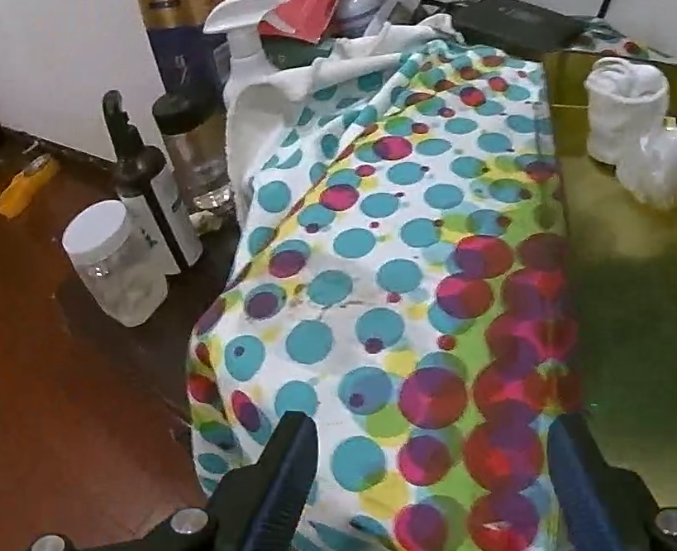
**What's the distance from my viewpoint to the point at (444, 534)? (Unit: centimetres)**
17.7 cm

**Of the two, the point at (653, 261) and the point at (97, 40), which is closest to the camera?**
The point at (653, 261)

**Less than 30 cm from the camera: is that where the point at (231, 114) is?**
No

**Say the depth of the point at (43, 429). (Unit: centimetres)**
99.9 cm

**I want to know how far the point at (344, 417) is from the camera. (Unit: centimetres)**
21.8 cm

